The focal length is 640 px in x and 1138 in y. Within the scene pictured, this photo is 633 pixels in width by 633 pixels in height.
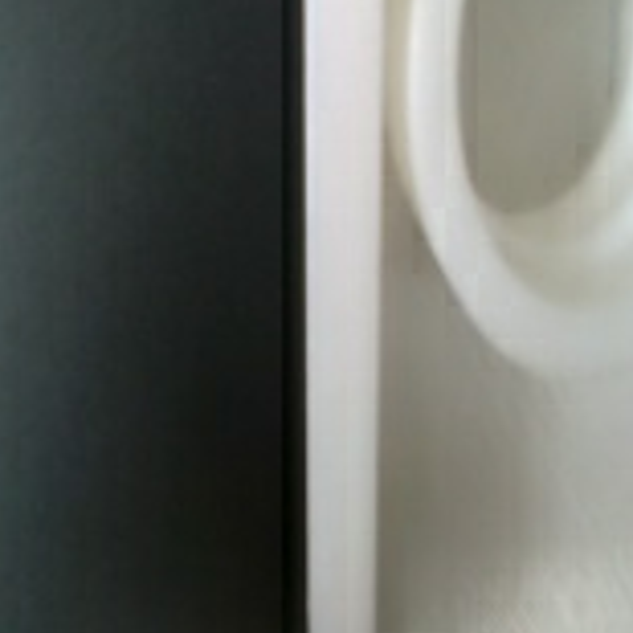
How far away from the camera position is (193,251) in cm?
10.9

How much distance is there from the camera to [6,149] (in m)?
0.105

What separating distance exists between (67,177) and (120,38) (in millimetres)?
16

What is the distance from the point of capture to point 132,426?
0.112 meters

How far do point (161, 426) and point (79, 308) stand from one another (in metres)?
0.018

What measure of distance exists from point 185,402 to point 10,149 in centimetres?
3.7

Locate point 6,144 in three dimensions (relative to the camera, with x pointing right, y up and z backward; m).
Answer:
(-0.051, 0.016, -0.105)

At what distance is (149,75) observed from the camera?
10.4cm

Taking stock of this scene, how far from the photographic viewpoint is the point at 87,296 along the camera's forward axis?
0.357 ft

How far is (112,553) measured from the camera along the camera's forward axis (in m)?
0.115

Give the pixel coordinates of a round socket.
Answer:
(581, 120)

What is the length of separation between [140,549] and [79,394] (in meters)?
0.019

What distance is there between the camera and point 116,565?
0.116 metres

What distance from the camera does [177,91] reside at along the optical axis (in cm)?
10.5

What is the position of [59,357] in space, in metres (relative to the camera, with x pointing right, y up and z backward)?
(-0.045, -0.004, -0.110)
